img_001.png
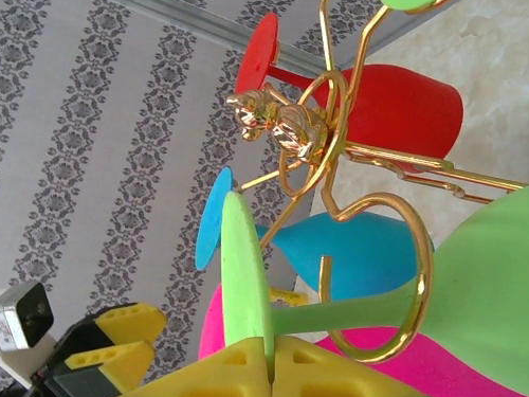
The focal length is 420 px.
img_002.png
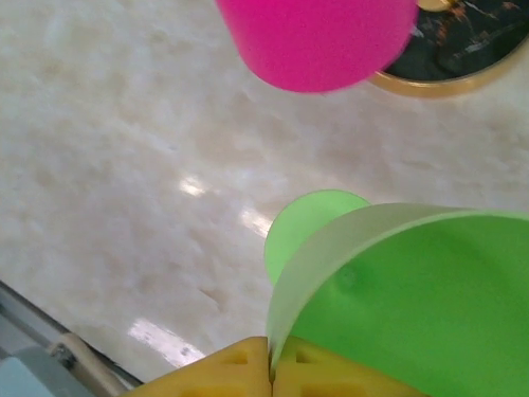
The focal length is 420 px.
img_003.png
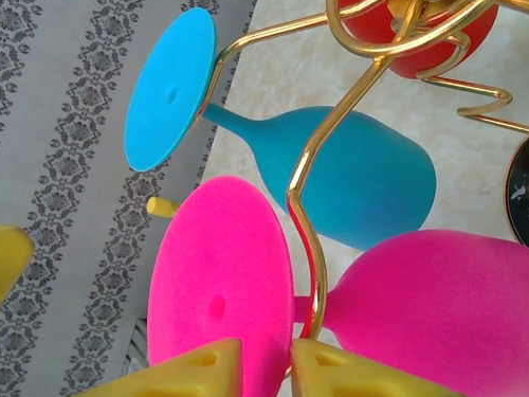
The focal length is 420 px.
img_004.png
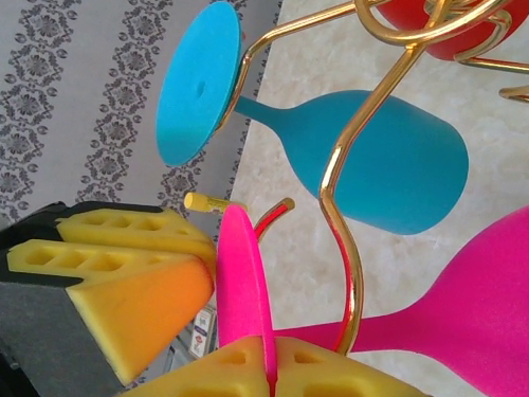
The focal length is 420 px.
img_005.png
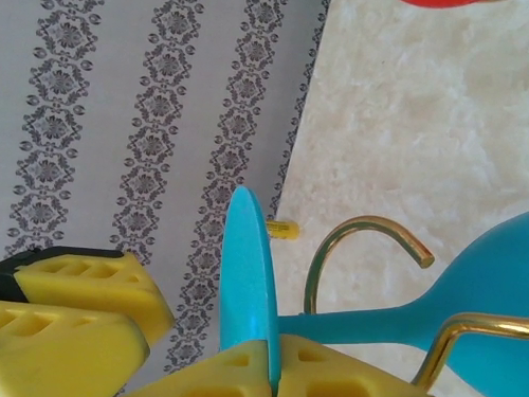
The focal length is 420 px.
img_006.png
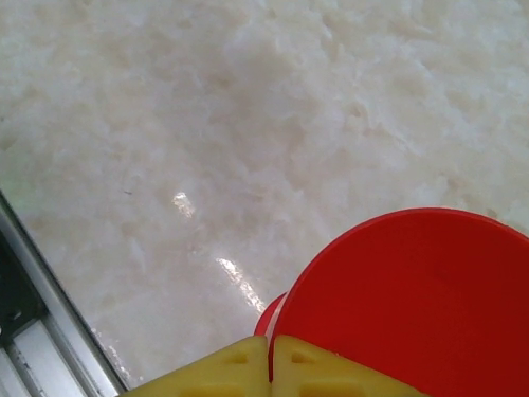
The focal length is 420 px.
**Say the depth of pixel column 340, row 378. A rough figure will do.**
7 centimeters

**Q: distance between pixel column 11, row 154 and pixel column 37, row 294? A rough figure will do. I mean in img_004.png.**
60 centimeters

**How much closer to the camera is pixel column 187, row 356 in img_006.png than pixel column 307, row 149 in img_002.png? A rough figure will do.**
5 centimeters

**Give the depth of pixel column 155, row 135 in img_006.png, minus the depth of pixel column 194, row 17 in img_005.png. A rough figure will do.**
-27 centimeters

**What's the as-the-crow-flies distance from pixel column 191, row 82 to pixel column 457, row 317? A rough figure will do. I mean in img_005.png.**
58 centimeters

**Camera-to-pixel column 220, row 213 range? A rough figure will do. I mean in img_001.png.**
29 centimeters

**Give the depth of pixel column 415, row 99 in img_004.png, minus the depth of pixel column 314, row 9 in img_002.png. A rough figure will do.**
33 centimeters

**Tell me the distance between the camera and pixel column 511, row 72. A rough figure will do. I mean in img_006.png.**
35 centimeters

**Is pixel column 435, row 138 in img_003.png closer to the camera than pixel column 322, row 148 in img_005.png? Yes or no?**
yes

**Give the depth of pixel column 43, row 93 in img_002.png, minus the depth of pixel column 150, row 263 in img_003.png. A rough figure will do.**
-39 centimeters

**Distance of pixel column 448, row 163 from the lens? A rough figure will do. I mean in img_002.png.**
30 centimeters

